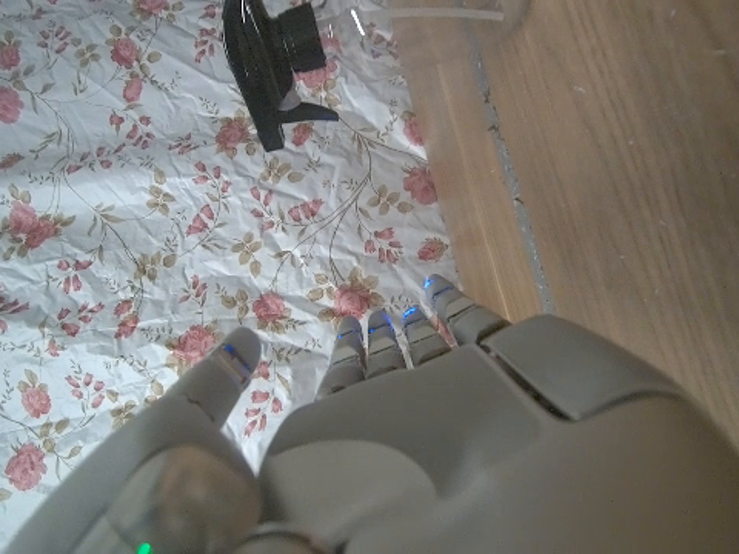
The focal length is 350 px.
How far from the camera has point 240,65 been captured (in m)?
0.206

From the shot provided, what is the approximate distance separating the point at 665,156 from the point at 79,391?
0.695 meters

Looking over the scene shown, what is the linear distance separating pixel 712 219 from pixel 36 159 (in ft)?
2.759

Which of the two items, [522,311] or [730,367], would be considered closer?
[730,367]

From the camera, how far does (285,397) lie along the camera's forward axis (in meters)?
0.481

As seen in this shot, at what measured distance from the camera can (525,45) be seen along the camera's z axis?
0.213 m

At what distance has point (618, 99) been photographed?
154 millimetres

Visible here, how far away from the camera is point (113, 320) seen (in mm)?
518

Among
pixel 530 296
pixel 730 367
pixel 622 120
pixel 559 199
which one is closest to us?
pixel 730 367

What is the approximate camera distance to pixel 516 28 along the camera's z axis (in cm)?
21.7

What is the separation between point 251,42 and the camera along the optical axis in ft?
0.658

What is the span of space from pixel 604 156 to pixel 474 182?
0.626 feet

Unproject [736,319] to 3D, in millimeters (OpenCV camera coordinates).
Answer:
(134, 14, 125)

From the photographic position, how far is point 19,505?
1.622ft

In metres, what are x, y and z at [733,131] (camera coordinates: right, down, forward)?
(0.118, -0.043, 0.112)

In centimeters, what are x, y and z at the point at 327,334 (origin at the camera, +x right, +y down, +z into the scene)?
(-6.1, 7.7, 49.7)

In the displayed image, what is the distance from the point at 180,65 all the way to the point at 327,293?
1.445 ft

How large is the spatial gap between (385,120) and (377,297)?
26.6 cm

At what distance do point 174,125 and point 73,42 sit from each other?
0.753ft

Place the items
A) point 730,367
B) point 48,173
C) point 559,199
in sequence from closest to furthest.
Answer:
point 730,367 < point 559,199 < point 48,173

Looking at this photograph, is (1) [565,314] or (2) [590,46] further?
(1) [565,314]

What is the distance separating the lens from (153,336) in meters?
0.506

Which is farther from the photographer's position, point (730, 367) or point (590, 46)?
point (590, 46)
